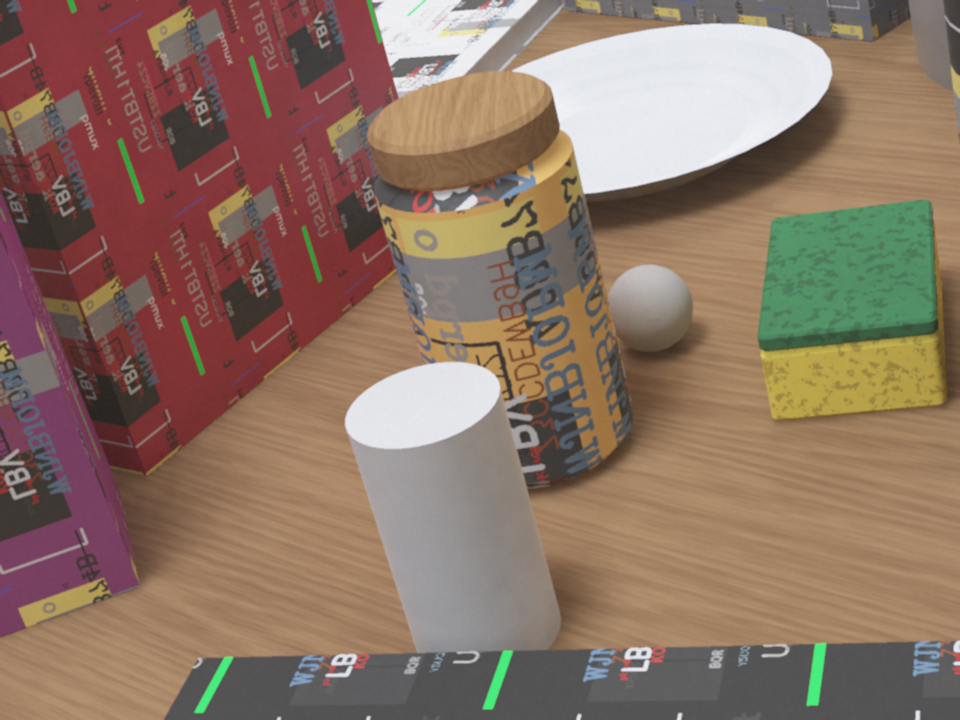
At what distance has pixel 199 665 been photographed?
0.525 m

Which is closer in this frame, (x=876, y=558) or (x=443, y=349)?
(x=876, y=558)

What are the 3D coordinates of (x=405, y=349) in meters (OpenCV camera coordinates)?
(-0.029, -0.004, 0.699)

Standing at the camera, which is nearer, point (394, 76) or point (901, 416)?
point (901, 416)

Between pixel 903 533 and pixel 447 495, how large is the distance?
0.140m

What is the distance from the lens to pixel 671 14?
94.7cm

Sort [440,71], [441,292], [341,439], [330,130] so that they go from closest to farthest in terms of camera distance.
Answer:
[441,292] → [341,439] → [330,130] → [440,71]

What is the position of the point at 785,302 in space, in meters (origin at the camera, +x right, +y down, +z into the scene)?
(0.100, -0.019, 0.592)

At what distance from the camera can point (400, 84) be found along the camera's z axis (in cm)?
91.5

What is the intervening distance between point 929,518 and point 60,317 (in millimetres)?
306

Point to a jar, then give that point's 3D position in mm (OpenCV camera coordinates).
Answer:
(504, 261), at (7, -30, 546)

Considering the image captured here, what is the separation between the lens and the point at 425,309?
0.565 meters

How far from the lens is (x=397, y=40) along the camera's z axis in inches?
38.49

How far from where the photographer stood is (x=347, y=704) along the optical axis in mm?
493

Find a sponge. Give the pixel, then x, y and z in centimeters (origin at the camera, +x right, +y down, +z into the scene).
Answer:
[853,312], at (11.9, -1.5, 57.6)

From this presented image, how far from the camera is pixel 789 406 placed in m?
0.587

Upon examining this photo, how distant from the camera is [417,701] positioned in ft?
1.598

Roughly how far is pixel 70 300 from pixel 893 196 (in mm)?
322

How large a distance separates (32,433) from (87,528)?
3.9cm
